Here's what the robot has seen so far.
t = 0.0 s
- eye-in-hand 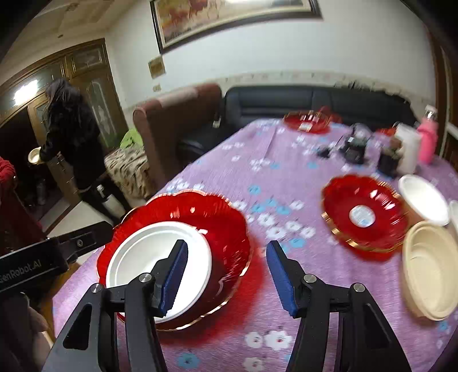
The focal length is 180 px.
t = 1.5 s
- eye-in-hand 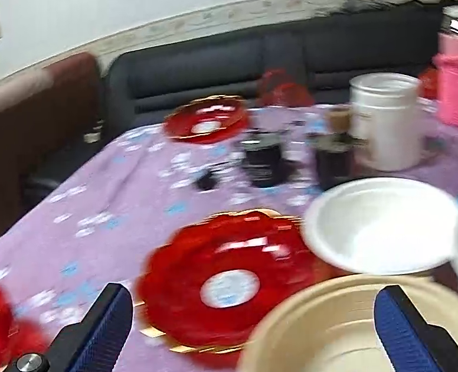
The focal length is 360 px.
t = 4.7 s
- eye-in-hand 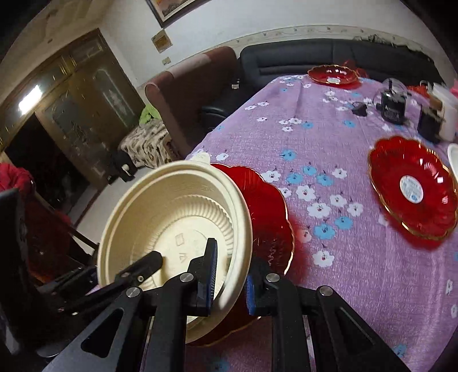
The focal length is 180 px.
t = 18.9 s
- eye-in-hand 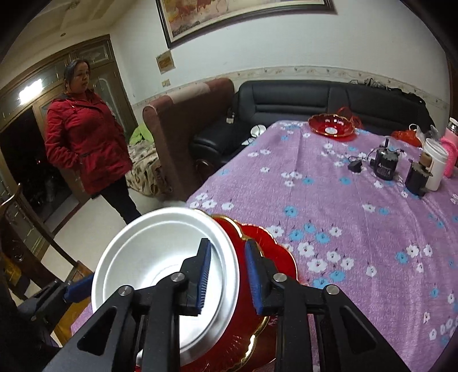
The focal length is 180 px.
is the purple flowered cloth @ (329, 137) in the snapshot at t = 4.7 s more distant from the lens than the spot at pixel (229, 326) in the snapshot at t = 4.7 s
yes

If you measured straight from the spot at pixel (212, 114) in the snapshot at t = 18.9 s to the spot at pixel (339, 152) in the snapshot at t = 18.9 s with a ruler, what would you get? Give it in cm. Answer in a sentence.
It's about 126.3 centimetres.

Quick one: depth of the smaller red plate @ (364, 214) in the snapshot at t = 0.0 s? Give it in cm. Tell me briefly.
21.4 centimetres or so.

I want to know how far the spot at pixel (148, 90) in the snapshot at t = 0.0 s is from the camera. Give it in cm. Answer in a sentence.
It's 208.1 centimetres away.

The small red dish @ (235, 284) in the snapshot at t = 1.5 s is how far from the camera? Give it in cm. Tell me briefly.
Roughly 30.9 centimetres.

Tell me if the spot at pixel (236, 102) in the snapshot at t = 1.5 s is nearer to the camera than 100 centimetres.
yes

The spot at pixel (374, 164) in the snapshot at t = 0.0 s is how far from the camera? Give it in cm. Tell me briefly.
Estimated at 30.7 centimetres.

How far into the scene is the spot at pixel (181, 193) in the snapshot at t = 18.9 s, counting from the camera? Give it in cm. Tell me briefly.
Close to 149.8 centimetres.

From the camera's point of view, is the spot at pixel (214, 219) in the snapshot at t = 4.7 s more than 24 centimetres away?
no

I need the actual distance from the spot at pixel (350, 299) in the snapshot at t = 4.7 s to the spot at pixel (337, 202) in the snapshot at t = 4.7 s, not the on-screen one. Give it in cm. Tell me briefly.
Approximately 11.0 centimetres.

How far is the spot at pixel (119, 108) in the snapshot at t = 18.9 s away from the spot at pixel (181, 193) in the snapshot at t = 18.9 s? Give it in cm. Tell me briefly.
227.6 centimetres or so.

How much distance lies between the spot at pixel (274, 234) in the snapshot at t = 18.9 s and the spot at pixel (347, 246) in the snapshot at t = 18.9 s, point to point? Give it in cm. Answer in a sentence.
The distance is about 11.5 centimetres.

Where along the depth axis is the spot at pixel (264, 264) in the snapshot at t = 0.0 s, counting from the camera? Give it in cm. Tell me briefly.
Around 19.8 centimetres.

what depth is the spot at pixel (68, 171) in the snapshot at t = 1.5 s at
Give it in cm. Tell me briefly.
Roughly 136.0 centimetres.

